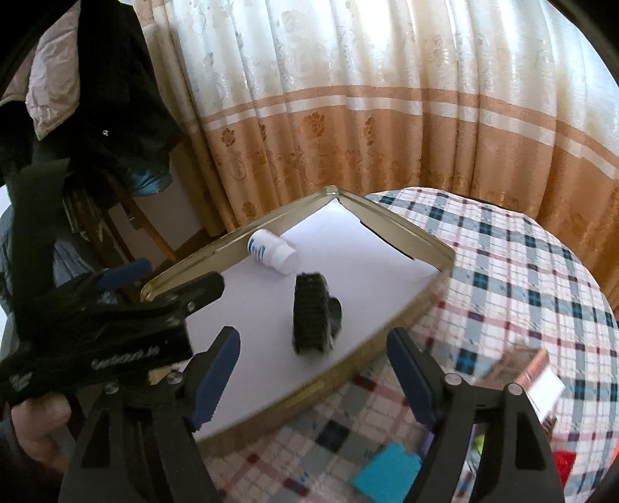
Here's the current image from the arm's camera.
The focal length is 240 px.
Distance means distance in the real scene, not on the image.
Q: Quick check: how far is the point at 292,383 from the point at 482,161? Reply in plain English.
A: I'd say 549 mm.
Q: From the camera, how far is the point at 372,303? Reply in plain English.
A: Roughly 225 mm.
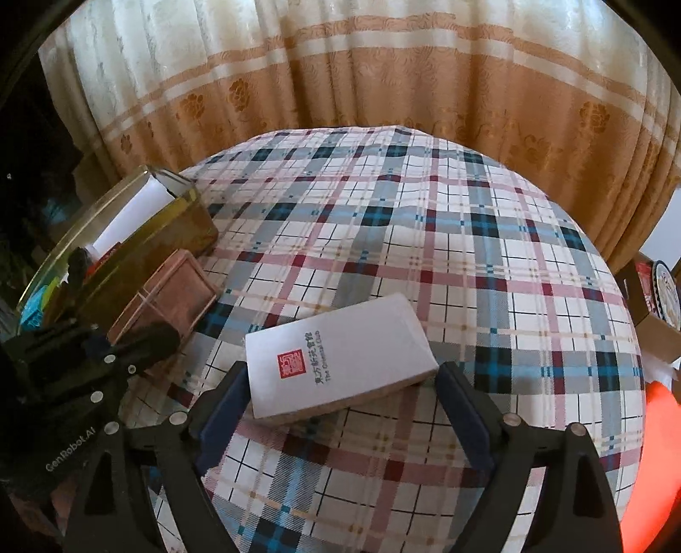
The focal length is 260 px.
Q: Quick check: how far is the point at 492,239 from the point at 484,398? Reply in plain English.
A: I'd say 122 mm.
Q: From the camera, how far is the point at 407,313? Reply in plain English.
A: Roughly 111 mm.
